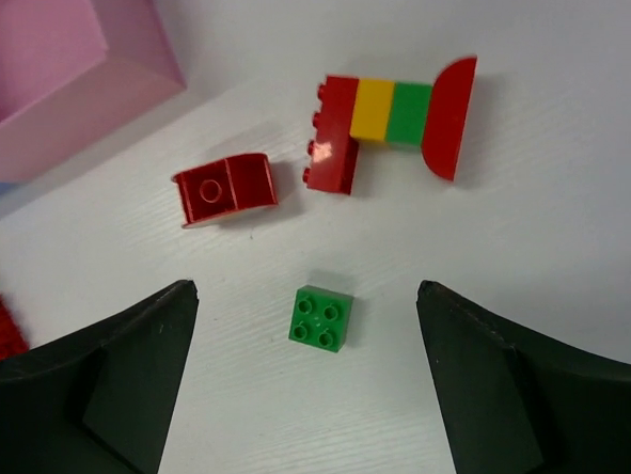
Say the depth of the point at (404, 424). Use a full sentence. The estimated depth of the point at (404, 424) from the camera is 10.0 in.
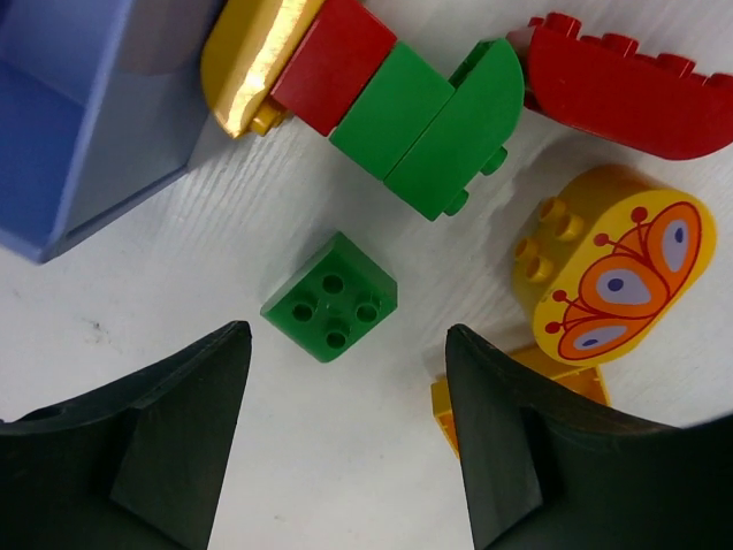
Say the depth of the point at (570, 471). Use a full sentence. The estimated depth of the point at (570, 471) from the camera is 2.4 in.
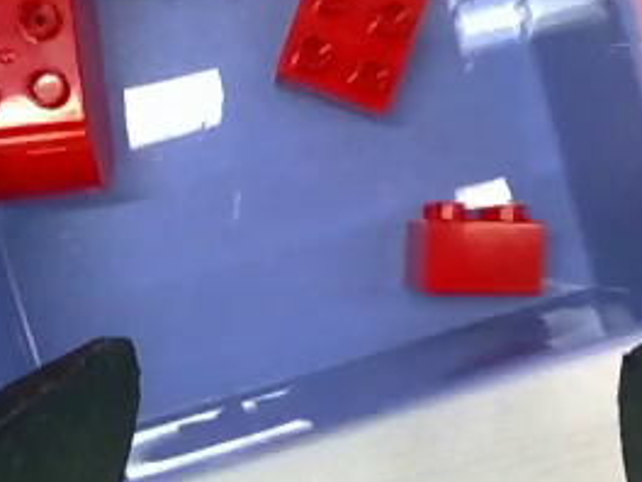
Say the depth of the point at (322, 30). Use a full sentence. The estimated depth of the point at (322, 30) from the camera is 9.8 in.
